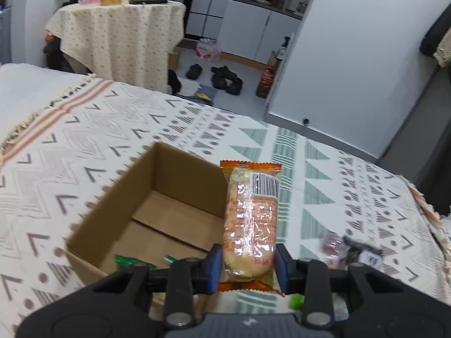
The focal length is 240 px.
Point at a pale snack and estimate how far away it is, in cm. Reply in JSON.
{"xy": [252, 193], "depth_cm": 16.0}
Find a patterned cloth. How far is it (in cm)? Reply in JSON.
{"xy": [124, 43], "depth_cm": 63.5}
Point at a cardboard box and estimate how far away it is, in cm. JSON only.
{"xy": [165, 206], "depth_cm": 35.1}
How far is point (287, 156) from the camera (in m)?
0.56
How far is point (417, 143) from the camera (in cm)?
119.8
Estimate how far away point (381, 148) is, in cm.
156.3
